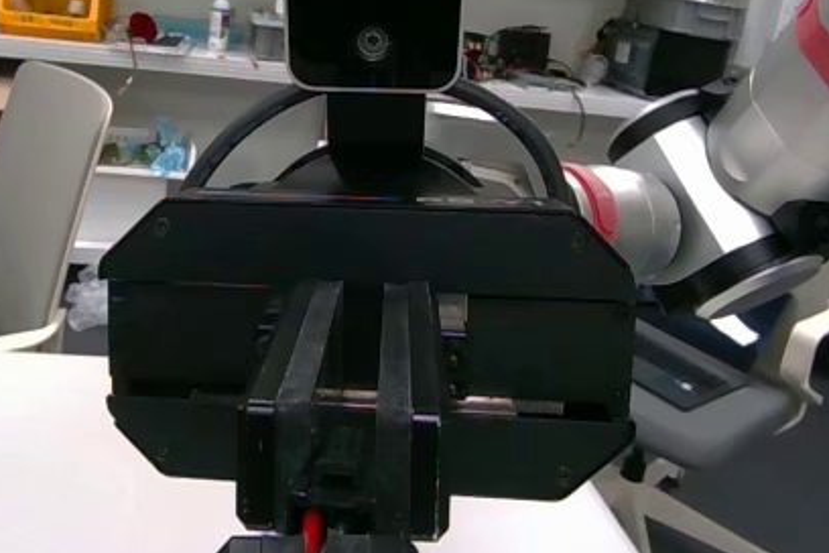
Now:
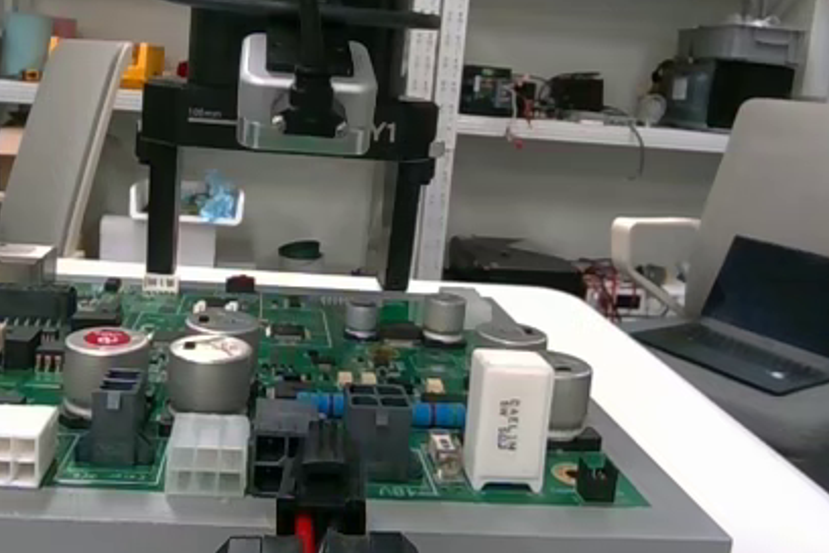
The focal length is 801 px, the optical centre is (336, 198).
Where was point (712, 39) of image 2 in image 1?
[657, 9]
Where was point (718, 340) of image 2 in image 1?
[637, 340]
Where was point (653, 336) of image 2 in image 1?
hidden
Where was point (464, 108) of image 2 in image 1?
hidden
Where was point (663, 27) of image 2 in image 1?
out of view
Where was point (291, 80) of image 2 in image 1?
out of view
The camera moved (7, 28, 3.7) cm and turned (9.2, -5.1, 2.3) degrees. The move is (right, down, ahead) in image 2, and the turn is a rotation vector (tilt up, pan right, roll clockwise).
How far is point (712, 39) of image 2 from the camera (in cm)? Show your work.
In image 1: (657, 9)
Lens distortion: small
With the camera's turn undone = (657, 9) rotated by (-9.2, 5.1, -2.3) degrees = (728, 122)
Shift in y = 122 - 39 = 83 px
Pixels from centre = 122 - 198 = -76 px
Depth = (focal length * move down - pixels from centre * move ahead) / shift = (801 * 28 - (-76) * 3.7) / 83 = (22428 - (-281.2)) / 83 = 22709.2 / 83 = 273.6 cm
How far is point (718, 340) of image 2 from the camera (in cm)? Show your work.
In image 1: (637, 340)
Lens distortion: small
With the camera's turn undone = (637, 340) rotated by (-9.2, 5.1, -2.3) degrees = (745, 472)
Shift in y = 472 - 340 = 132 px
Pixels from centre = 472 - 198 = 274 px
Depth = (focal length * move down - pixels from centre * move ahead) / shift = (801 * 28 - 274 * 3.7) / 132 = (22428 - 1013.8) / 132 = 21414.2 / 132 = 162.2 cm
